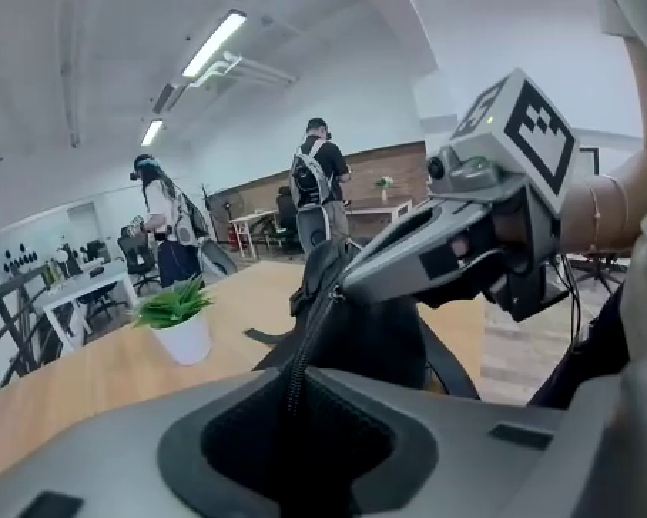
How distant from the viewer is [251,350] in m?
0.368

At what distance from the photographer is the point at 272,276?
0.728m

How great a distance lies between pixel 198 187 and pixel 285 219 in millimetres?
3092

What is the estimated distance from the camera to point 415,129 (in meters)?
2.380

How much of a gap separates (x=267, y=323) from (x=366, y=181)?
9.403 feet

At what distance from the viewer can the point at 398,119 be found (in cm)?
241.9

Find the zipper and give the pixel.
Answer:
[312, 317]

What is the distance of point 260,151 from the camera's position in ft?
11.718

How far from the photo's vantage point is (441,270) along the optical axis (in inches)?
4.92

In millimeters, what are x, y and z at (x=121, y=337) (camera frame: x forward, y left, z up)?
(410, 541, -216)

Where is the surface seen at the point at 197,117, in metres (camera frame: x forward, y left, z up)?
(3.768, 2.673, 3.199)

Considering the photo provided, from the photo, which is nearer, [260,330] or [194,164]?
[260,330]

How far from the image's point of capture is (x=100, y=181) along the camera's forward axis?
3288 millimetres

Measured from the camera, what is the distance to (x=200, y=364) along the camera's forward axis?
0.331 metres

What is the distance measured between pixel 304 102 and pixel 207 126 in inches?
101.19

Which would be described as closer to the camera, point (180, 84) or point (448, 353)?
point (448, 353)

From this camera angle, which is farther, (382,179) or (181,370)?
(382,179)

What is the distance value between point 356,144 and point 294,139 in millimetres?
1057
